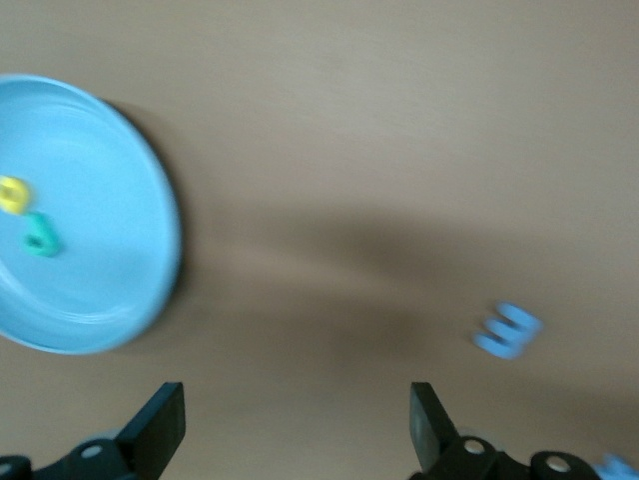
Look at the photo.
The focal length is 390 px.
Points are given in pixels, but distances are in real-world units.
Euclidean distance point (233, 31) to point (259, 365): 23.7 centimeters
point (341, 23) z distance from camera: 24.1 centimeters
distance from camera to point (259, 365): 29.8 centimeters
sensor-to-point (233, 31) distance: 25.1 centimeters
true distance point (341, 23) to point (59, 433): 40.6 centimeters
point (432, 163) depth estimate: 25.0 centimeters
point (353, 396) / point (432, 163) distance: 17.9 centimeters
